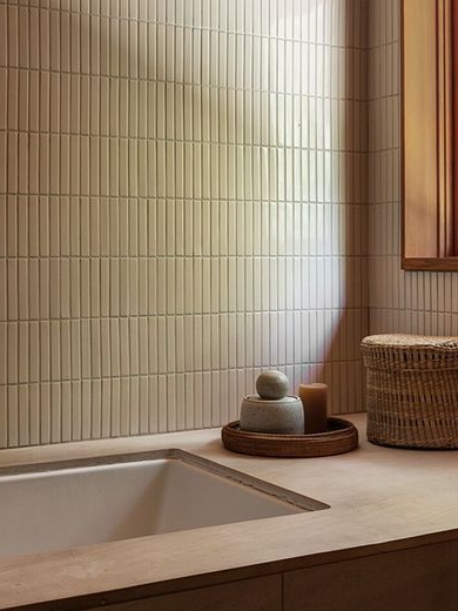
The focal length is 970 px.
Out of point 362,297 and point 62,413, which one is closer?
point 62,413

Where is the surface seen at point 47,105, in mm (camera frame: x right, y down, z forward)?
(-402, -443, 2114)

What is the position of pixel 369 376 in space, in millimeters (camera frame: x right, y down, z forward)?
(322, 162, 2238)

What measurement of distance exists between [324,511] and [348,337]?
96 cm

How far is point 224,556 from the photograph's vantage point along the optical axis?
4.59ft

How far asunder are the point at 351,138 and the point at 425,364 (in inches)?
27.9

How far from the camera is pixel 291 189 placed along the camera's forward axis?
244cm

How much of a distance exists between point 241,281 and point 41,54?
2.36 feet

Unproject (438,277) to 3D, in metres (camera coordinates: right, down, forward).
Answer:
(0.52, -0.07, 2.39)

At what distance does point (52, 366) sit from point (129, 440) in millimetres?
251

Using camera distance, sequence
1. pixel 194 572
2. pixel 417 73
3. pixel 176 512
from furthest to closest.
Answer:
pixel 417 73, pixel 176 512, pixel 194 572

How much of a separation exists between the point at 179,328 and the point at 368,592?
0.98m

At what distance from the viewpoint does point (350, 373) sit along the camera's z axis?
2.57m

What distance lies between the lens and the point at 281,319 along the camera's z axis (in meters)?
2.44

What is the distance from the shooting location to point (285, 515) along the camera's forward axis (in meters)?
1.72

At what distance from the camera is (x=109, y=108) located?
2187 millimetres

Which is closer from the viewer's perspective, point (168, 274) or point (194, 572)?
point (194, 572)

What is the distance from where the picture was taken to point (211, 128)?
7.62 ft

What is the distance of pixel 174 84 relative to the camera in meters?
2.27

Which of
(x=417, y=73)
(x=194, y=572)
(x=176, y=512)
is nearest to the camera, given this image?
(x=194, y=572)

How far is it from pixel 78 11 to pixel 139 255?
1.87ft

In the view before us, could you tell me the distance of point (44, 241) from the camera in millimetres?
2121
